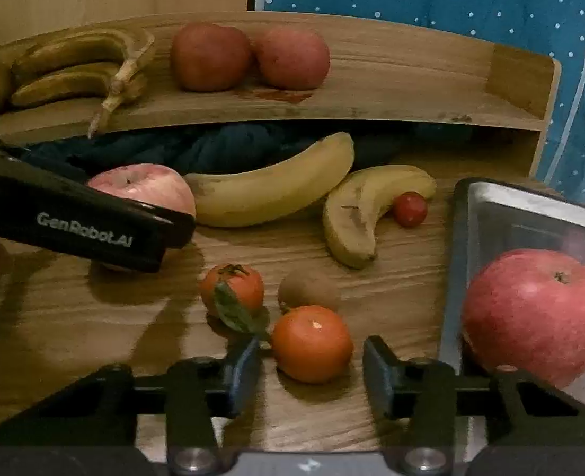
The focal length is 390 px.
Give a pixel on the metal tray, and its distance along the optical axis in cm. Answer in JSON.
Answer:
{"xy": [481, 210], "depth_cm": 29.0}

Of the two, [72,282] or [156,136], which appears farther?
[156,136]

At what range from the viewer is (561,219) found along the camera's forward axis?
0.934 feet

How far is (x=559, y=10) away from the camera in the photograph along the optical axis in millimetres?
341

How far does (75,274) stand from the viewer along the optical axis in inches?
8.10

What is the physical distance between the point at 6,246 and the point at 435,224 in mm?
309

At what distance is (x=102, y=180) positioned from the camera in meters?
0.192

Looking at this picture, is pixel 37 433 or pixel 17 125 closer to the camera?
pixel 37 433

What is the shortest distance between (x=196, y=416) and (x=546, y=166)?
22.14 inches

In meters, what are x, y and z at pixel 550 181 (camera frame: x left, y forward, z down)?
(-0.372, 0.476, -0.085)

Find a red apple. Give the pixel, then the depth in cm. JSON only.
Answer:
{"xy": [537, 313], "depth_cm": 12.6}

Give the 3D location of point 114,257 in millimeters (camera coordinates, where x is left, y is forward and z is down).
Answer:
(65, 134, 7)

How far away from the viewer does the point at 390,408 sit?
91 mm

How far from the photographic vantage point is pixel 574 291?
0.127 meters

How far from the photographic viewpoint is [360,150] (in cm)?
31.6

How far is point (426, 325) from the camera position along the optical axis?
0.185 meters

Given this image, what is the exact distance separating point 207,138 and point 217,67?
0.061 m

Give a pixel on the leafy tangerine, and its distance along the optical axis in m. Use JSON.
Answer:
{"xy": [312, 345], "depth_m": 0.145}

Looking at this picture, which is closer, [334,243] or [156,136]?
[334,243]

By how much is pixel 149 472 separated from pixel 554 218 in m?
0.349
